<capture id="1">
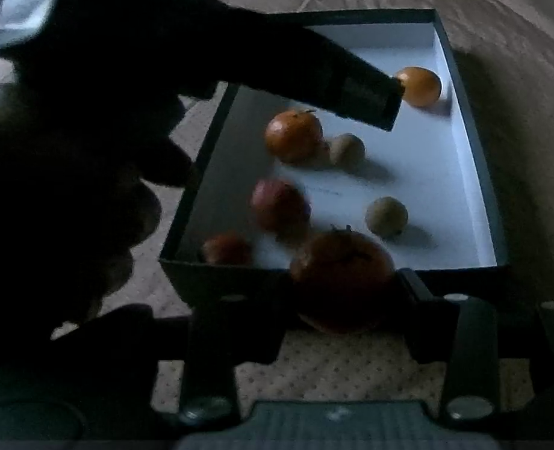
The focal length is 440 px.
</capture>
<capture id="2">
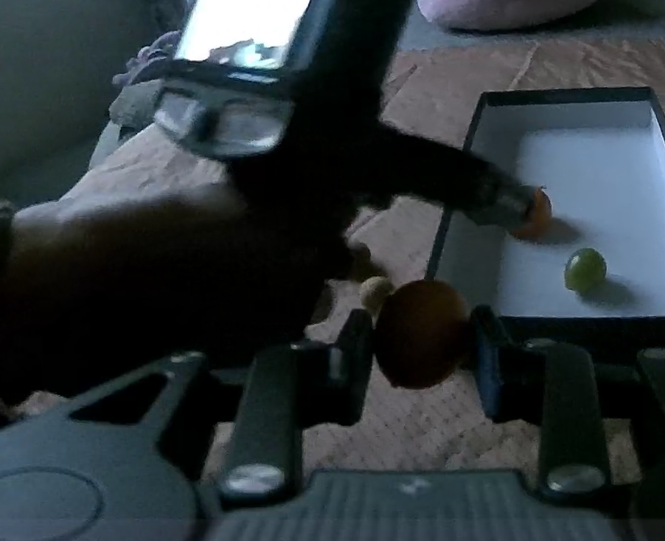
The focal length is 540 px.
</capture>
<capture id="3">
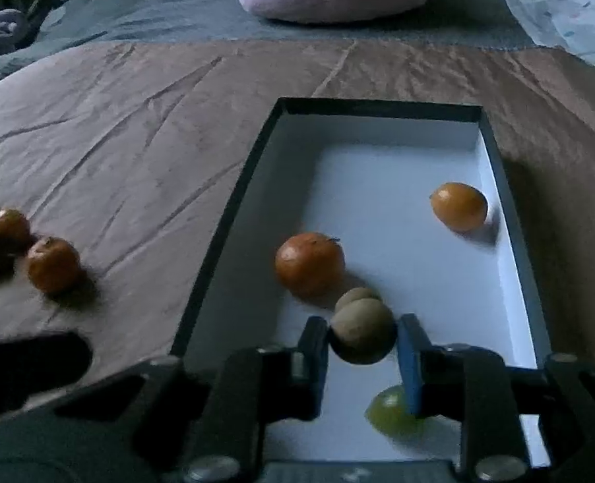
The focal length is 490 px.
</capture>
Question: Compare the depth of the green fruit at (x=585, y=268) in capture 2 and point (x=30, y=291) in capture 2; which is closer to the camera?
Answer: point (x=30, y=291) in capture 2

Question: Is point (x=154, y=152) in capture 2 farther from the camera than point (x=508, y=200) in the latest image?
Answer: yes

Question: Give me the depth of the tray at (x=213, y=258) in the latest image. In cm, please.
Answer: 26.9 centimetres

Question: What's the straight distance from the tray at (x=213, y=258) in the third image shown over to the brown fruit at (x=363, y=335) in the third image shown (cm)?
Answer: 15.0 centimetres

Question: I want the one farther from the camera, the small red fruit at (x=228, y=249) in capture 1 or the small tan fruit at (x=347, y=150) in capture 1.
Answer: the small tan fruit

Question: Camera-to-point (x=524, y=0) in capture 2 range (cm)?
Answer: 69.7 centimetres

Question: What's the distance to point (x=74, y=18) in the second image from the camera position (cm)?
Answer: 140.6 centimetres

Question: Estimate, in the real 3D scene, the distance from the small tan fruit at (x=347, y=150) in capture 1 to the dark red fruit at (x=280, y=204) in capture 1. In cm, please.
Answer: 6.8 centimetres

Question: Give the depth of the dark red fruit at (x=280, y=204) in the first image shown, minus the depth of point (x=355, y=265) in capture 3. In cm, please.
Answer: -4.2 centimetres

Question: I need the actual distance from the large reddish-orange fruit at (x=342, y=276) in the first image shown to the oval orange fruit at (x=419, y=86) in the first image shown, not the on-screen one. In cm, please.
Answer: 24.3 centimetres

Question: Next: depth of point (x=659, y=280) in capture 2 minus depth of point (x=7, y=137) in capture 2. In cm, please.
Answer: -98.5 centimetres

